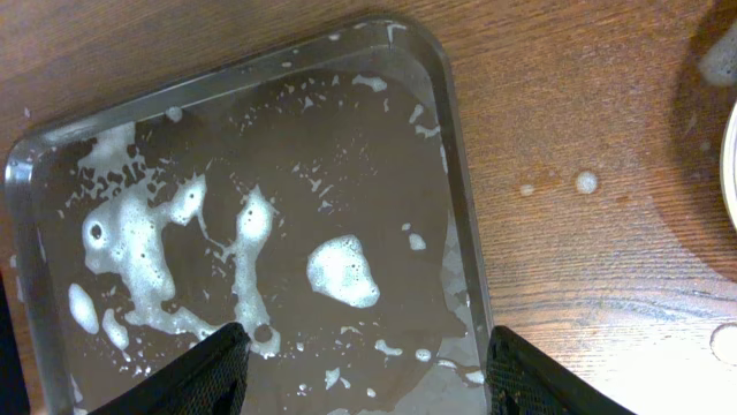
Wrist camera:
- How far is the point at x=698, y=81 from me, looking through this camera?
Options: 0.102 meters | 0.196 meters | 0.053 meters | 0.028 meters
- 0.196 meters
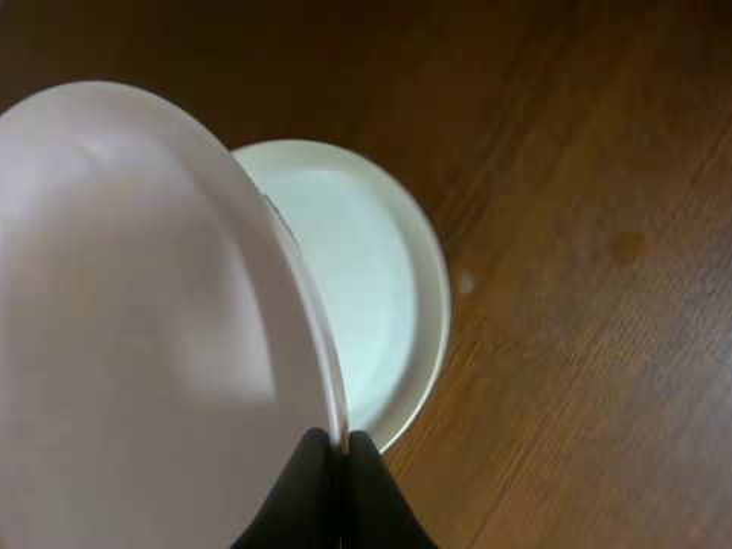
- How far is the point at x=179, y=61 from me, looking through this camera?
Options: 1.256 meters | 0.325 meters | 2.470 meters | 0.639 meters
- 0.325 meters
